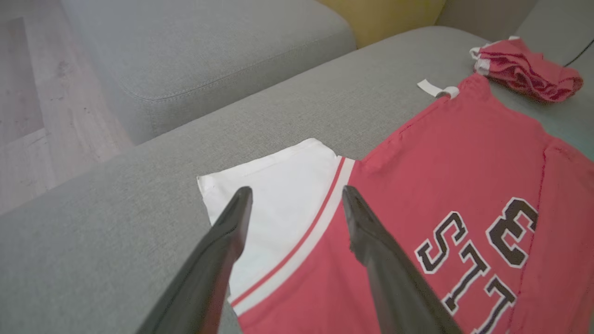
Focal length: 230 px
Prompt: The point at column 413, row 75 vs the point at column 454, row 275: is the first one nearer the camera? Write 1 for yes and 0 for no.
Response: 0

Prompt: hey which is further back, the point at column 292, row 287 or the point at column 236, row 135
Response: The point at column 236, row 135.

Prompt: Which one is more in the foreground, the point at column 340, row 76 or the point at column 140, row 298?
Response: The point at column 140, row 298.

Prompt: Could you work out the distance between the point at column 367, row 295 and the point at column 236, row 135?
Response: 20.6 centimeters.

Prompt: Tell me the distance between the camera and the point at column 367, row 295.
Response: 16.5 centimeters.

